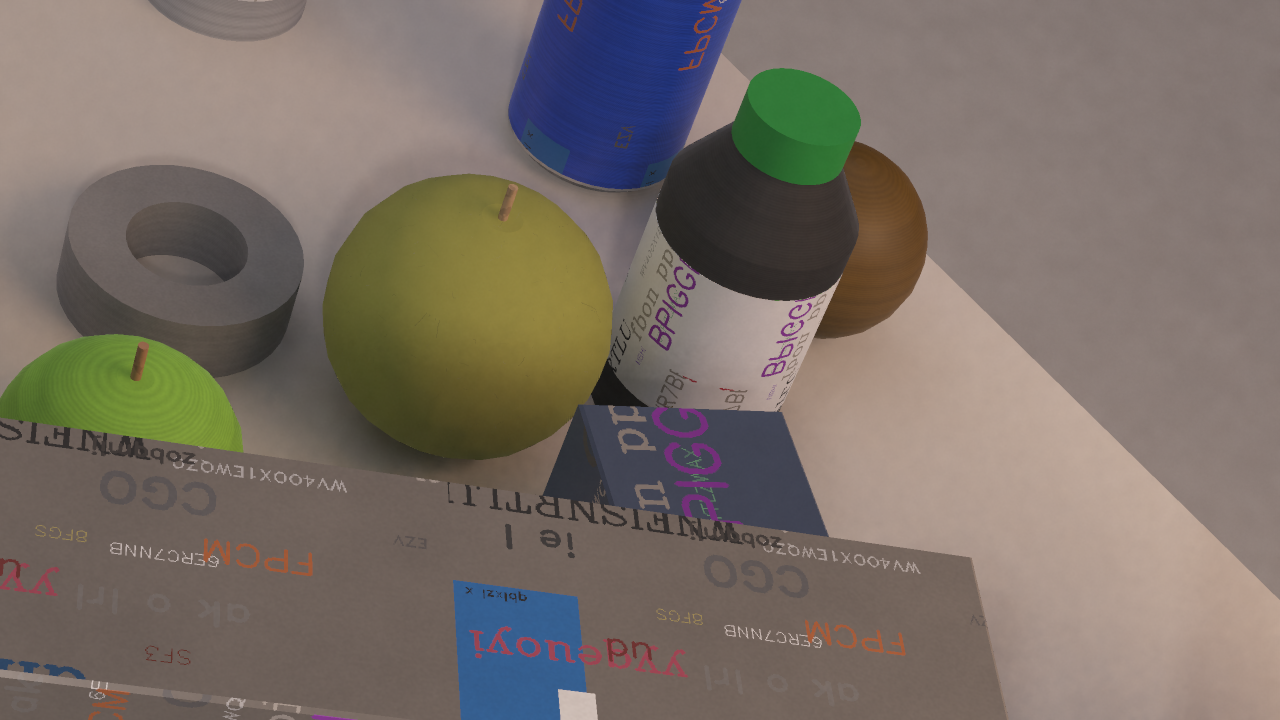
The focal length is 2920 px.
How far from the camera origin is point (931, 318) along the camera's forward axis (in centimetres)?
85.8

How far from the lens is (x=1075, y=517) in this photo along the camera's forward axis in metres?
0.812

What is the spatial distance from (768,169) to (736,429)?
0.242 ft

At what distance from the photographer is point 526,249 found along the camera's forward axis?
28.33 inches

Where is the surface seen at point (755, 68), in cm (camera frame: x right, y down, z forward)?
(8.0, -20.3, 203.5)

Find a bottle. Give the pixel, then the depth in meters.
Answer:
[739, 255], 0.732 meters

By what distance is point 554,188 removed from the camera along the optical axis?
2.789ft

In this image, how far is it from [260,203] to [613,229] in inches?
4.53

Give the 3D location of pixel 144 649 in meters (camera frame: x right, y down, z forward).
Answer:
(-0.074, 0.043, 0.438)

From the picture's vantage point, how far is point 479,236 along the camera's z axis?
2.354 ft

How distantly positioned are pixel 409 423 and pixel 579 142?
14.4 centimetres

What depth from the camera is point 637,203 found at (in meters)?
0.856

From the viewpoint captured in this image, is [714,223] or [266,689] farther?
[714,223]

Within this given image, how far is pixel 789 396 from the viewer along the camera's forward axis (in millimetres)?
814

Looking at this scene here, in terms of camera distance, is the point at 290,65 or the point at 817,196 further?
the point at 290,65

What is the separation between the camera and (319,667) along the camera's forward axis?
0.445 m

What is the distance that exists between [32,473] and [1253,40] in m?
1.909

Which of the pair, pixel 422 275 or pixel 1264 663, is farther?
pixel 1264 663
